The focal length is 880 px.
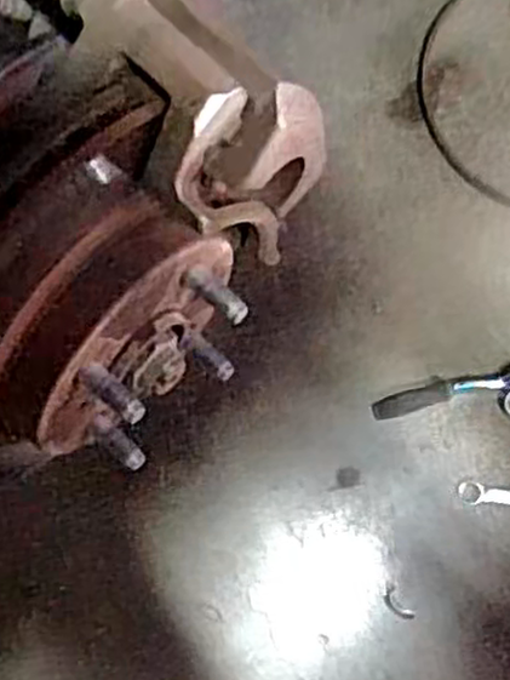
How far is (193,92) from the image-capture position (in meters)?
0.347

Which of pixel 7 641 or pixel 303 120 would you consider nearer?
pixel 303 120

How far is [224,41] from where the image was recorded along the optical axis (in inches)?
15.04

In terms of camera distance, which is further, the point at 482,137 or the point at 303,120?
the point at 482,137

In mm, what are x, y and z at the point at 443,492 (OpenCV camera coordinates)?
(161, 130, 737)

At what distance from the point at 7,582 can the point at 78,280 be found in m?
0.468

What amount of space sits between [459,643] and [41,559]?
370 mm

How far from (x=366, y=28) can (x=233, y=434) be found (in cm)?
39.0

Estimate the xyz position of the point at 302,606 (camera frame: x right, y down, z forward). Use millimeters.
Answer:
(40, 227, 727)

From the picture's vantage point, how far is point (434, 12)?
2.753 feet

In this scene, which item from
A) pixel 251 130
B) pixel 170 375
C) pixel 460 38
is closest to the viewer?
pixel 251 130

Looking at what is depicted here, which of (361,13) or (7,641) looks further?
(361,13)

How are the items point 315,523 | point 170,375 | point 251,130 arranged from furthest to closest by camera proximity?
1. point 315,523
2. point 170,375
3. point 251,130

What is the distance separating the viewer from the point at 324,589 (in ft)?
2.397

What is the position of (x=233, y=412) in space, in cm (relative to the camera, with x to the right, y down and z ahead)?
(-1.9, 6.4, 76.7)

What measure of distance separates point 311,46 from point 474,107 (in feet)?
0.521

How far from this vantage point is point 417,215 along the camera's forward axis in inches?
31.77

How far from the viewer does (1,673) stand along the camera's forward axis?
744 millimetres

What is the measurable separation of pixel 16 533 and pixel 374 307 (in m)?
0.376

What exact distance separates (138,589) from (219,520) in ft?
0.312

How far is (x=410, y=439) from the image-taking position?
755 mm

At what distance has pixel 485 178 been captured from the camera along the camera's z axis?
0.806m

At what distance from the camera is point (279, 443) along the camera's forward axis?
2.498 ft
